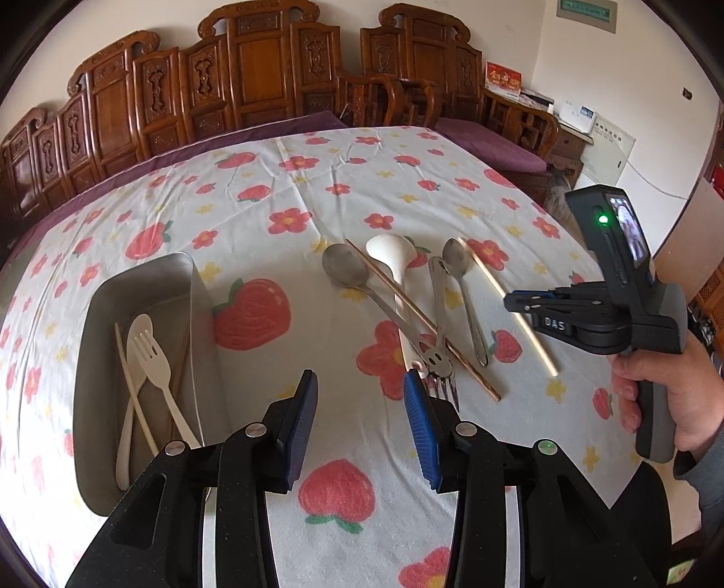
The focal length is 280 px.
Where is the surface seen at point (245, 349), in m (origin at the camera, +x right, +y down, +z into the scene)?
(-0.095, 0.034, 0.213)

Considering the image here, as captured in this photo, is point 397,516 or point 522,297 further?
point 522,297

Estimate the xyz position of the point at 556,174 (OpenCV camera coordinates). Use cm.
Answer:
(114.8, -78.8, 120.2)

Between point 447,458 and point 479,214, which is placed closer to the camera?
point 447,458

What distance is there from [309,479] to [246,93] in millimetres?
1281

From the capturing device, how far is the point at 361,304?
0.247 metres

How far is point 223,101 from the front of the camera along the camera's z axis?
0.805 metres

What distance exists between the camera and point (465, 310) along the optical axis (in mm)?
250

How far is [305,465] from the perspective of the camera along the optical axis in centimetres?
16.3

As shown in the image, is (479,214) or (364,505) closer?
(364,505)

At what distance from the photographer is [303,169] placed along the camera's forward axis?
1.336 ft

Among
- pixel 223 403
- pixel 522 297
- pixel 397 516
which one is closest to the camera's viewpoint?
pixel 397 516

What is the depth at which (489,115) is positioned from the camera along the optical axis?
3.680 ft

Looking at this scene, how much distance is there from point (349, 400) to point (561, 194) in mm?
1793

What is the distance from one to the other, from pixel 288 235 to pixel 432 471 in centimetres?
28.6

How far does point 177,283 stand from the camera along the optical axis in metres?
0.224

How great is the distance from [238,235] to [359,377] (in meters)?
0.221

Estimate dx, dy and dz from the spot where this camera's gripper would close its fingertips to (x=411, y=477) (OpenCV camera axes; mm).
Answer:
(34, 80, 31)

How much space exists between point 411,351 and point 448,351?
1.36 inches

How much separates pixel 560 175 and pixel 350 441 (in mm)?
1798

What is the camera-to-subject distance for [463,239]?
12.46 inches

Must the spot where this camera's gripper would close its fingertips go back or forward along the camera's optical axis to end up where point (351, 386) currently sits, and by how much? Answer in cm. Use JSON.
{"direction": "forward", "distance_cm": 7.0}

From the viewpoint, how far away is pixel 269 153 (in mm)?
456

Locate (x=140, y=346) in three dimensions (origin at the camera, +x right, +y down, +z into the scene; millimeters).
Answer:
(-186, 33, 179)

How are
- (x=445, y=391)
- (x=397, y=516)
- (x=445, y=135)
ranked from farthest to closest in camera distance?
(x=445, y=135)
(x=445, y=391)
(x=397, y=516)

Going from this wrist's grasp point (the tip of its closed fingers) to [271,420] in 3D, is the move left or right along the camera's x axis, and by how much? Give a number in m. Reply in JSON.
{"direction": "left", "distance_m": 0.030}

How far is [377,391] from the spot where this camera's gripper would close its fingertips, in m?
0.075
